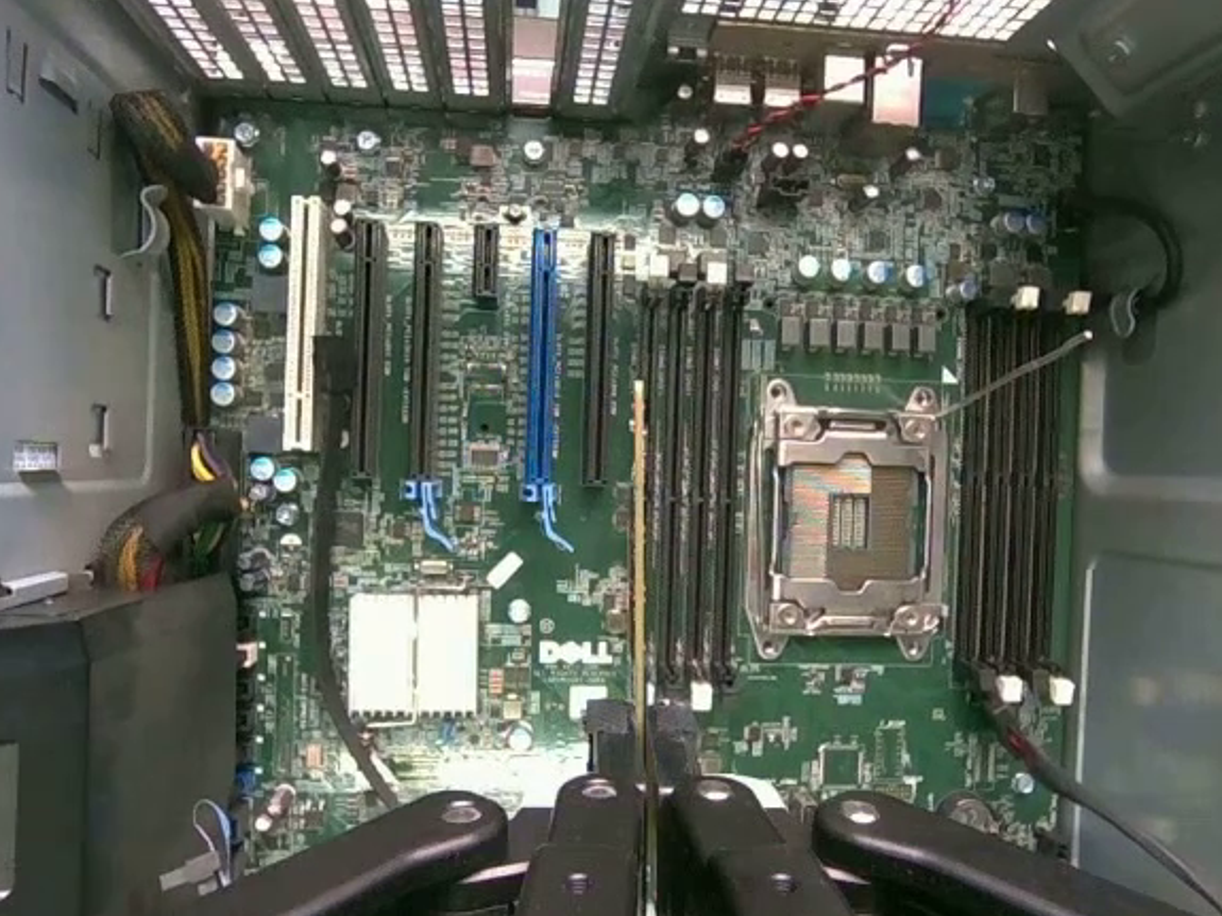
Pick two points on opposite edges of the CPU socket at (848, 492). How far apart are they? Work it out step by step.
True size: about 8.3 cm
Opposite edges: (847, 635), (850, 410)
Apparent size = sqrt((850 - 847)^2 + (635 - 410)^2) = 225 px
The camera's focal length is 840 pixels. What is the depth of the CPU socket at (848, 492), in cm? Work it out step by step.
Depth = focal length * true size / apparent size = 840 * 8.3 / 225 = 31.0 cm
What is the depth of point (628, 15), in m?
0.23
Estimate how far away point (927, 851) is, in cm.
9.3
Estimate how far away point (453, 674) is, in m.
0.29
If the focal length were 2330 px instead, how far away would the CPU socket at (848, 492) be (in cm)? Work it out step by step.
Depth = focal length * true size / apparent size = 2330 * 8.3 / 225 = 86.0 cm
